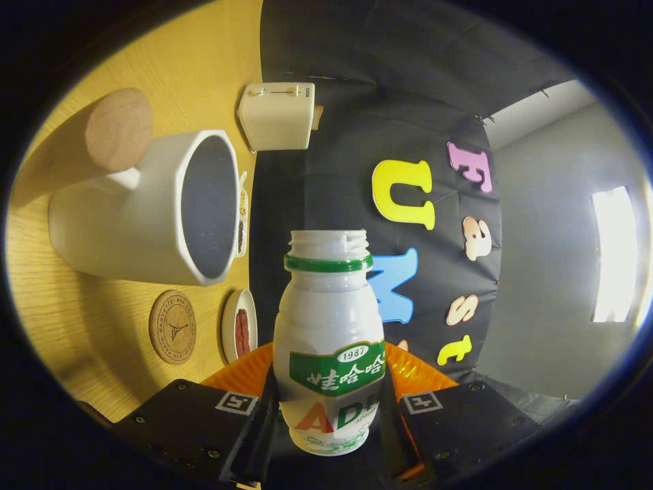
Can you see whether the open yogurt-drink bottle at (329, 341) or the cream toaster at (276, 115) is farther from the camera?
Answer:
cream toaster
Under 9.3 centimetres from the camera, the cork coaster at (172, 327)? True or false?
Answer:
false
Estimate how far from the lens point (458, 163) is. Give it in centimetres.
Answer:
96.1
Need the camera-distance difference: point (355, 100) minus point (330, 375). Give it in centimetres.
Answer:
75.1
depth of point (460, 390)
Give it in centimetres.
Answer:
5.9
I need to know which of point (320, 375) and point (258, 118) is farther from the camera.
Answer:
point (258, 118)
